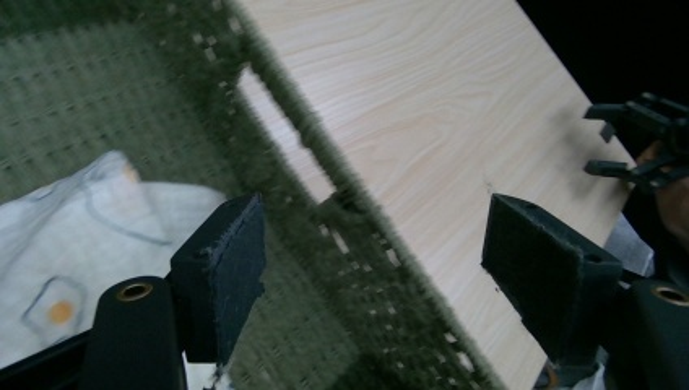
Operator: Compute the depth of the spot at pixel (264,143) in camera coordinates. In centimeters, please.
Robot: 20.0cm
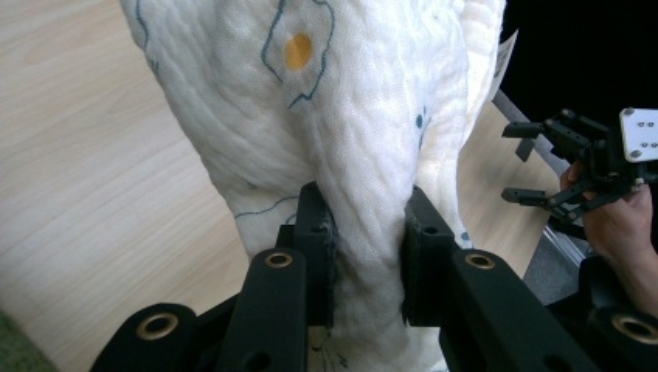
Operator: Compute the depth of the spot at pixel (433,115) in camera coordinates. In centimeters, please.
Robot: 9.8cm
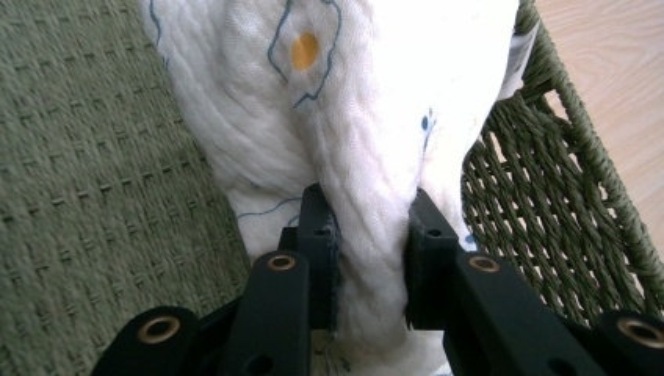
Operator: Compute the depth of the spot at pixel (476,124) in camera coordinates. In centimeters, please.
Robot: 10.5cm
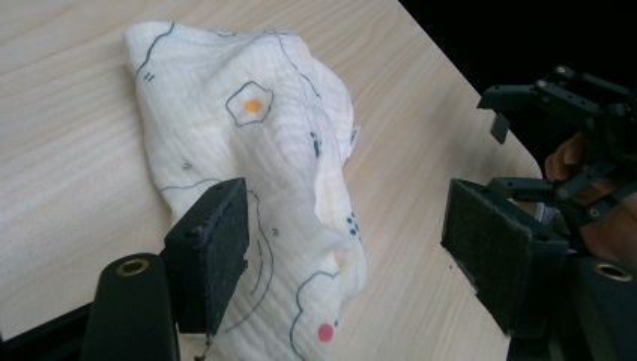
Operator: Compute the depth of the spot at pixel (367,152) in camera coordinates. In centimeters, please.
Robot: 26.2cm
